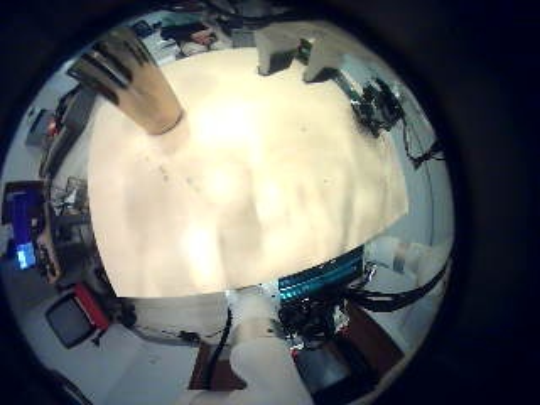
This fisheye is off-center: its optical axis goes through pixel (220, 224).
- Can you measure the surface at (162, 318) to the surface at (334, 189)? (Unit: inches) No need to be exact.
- 64 in
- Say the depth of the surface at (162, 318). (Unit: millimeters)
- 1067 mm
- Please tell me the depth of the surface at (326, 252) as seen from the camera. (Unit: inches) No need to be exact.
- 9 in
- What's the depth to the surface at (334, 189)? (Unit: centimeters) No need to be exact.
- 22 cm
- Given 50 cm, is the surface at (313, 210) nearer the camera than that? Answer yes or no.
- yes
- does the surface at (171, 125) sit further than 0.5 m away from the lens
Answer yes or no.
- no
